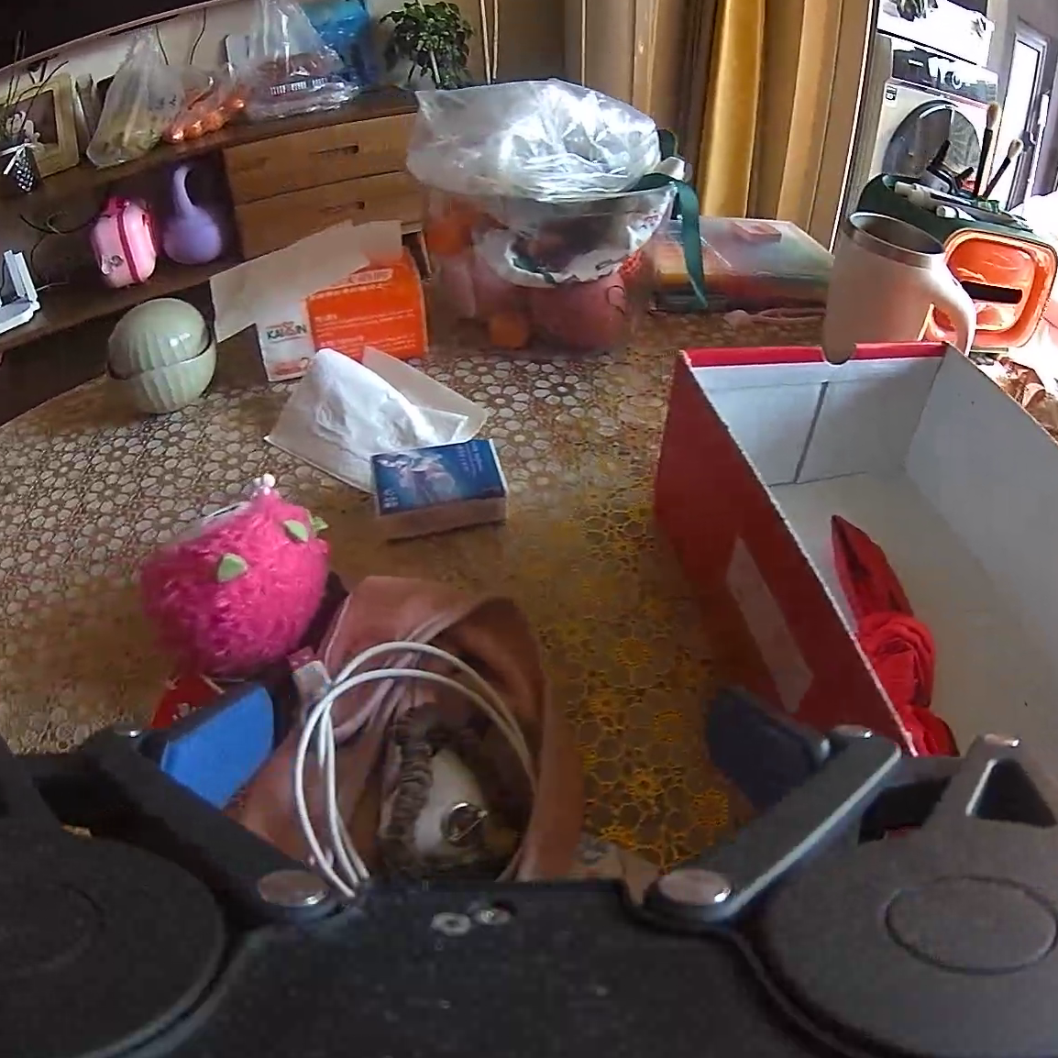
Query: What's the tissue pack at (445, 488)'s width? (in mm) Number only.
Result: 51
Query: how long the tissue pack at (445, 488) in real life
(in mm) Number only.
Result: 74
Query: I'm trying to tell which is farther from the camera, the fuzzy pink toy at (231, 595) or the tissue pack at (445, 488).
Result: tissue pack
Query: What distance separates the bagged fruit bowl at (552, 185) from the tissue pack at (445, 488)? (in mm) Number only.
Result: 210
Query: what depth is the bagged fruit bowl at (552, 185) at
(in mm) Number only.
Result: 401
